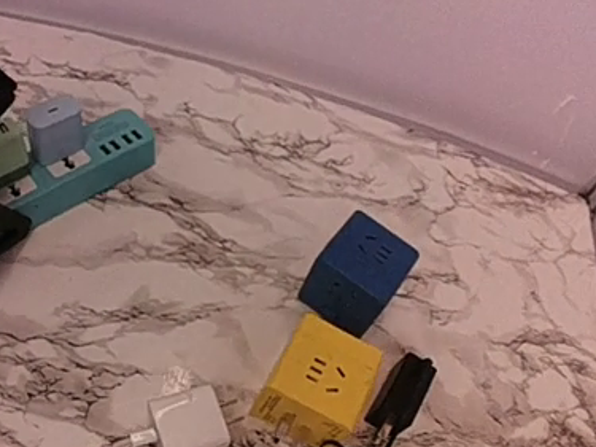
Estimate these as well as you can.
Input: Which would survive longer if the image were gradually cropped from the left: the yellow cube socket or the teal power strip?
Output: the yellow cube socket
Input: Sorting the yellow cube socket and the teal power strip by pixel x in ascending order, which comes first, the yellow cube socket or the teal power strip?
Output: the teal power strip
